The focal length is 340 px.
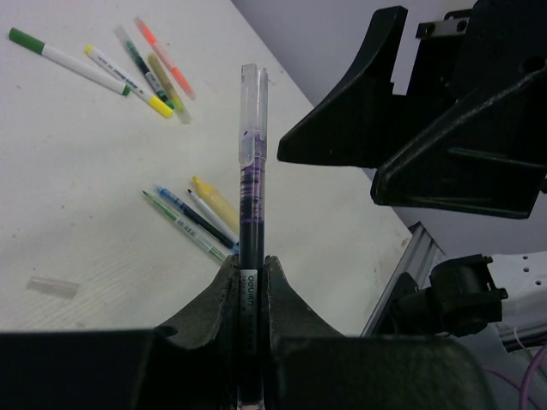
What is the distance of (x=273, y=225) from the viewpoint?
1.484ft

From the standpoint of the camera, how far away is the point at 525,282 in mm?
372

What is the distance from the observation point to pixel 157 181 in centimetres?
37.3

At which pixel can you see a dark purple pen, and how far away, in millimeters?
(252, 201), 128 millimeters

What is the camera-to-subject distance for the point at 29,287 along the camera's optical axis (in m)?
0.250

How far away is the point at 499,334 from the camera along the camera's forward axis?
25.53 inches

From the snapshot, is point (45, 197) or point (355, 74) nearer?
point (355, 74)

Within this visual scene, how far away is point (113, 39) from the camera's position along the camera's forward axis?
1.468ft

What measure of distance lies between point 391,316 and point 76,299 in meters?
0.399

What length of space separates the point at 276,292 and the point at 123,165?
0.308m

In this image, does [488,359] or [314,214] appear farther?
[314,214]

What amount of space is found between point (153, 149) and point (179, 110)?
0.086 metres

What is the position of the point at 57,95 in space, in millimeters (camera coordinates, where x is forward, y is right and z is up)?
(351, -226, 115)

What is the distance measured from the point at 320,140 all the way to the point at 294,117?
18.77 inches

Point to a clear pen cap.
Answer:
(253, 111)

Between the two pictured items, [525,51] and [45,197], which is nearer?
[525,51]

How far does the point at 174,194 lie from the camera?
0.379 m

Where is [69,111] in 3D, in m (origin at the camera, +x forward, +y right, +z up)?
(0.349, -0.213, 0.098)

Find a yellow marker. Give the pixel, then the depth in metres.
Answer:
(127, 76), 0.414 metres

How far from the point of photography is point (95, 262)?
288 millimetres
